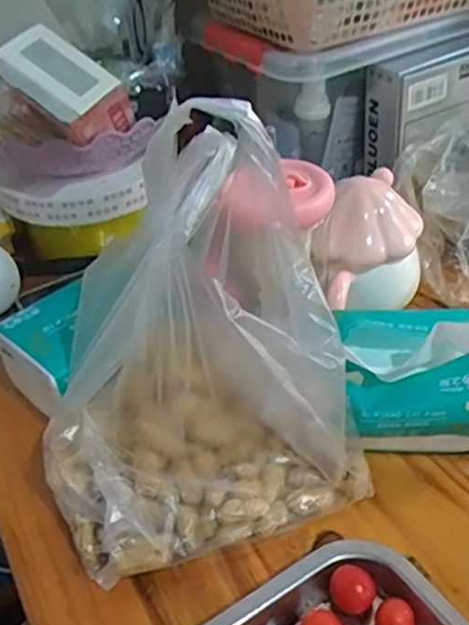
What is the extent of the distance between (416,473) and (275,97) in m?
0.40

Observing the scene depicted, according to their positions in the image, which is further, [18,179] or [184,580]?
[18,179]

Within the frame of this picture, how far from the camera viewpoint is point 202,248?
439mm

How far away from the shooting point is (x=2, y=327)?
50.9cm

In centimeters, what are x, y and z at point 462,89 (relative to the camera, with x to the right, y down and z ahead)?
(22.4, -21.9, 64.8)

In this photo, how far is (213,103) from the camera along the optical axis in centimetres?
34.0

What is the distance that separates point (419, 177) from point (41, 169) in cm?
34.4

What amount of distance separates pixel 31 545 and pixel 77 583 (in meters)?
0.04

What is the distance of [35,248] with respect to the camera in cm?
66.5

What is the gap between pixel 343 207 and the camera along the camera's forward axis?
0.52m

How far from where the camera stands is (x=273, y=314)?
0.38 meters

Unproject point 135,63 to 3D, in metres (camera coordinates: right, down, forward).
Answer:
(-0.102, -0.258, 0.699)

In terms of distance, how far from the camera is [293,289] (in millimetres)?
371

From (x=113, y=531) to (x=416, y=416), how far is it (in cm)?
19.8

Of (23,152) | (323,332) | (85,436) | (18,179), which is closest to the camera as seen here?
(323,332)

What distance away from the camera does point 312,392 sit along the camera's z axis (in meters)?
0.42

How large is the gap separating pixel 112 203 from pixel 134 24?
0.670 feet

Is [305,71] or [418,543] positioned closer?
[418,543]

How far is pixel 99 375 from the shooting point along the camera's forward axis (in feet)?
1.32

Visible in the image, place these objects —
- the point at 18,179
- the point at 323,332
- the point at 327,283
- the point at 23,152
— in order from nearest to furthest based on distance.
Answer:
1. the point at 323,332
2. the point at 327,283
3. the point at 23,152
4. the point at 18,179

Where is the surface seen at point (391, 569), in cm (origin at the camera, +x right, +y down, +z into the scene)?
(8.9, 14.6, 37.0)

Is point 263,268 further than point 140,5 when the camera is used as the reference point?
No

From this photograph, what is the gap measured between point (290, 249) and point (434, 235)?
0.28 metres
